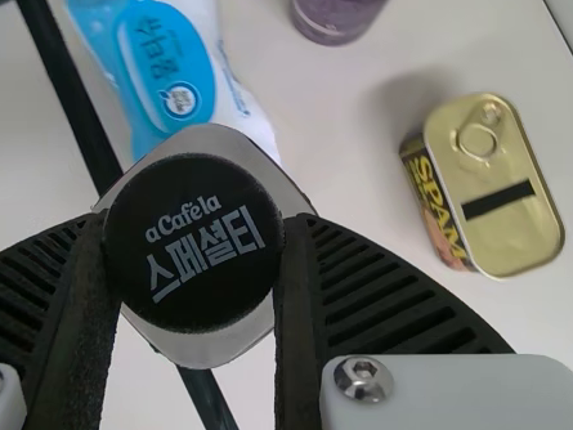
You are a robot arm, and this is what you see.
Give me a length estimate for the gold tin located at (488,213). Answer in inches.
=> Roughly 4.0 in.
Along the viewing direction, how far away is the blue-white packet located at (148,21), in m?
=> Roughly 0.273 m.
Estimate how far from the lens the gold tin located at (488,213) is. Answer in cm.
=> Roughly 27.9 cm.
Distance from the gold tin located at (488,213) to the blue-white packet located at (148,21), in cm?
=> Roughly 21.4 cm.
